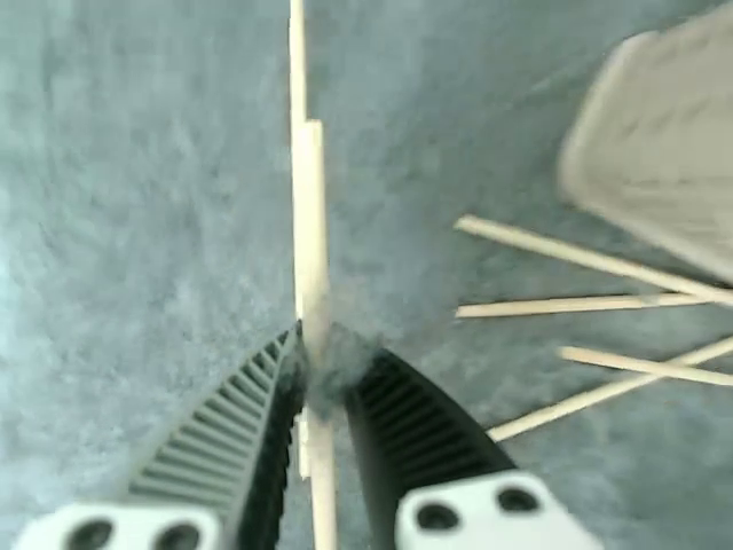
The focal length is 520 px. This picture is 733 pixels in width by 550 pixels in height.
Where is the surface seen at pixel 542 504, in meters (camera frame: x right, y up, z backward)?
(0.025, -0.032, -0.074)

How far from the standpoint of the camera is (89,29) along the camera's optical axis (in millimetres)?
176

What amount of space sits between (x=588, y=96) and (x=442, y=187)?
0.06 metres

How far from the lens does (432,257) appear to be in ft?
0.67

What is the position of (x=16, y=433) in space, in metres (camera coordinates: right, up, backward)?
(-0.143, -0.064, -0.212)

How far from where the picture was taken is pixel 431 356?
0.21 m

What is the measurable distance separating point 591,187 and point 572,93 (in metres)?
0.04

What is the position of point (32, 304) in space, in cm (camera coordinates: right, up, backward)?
(-12.8, -1.0, -19.9)

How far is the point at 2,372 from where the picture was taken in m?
0.21

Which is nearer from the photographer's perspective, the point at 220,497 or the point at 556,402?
the point at 220,497

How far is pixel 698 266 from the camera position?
8.23 inches

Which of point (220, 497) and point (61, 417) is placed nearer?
point (220, 497)

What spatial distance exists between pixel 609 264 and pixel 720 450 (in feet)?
0.35

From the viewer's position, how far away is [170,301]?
7.96 inches

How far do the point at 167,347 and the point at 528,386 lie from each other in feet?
0.49

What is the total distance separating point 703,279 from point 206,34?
21.2cm

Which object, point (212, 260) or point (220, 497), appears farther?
point (212, 260)

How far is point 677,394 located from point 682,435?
0.02m

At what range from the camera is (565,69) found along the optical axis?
18.8 centimetres

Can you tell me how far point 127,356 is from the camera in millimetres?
207

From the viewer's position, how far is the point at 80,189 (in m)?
0.19
